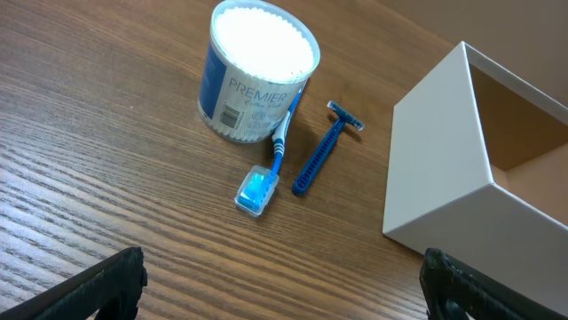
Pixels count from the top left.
Estimate depth: the cardboard box at (461,169).

approximately 0.199 m

What's the depth to the spot at pixel (460,139)?

approximately 0.216 m

Could you estimate how far the spot at pixel (438,267) is from the camera?

approximately 0.085 m

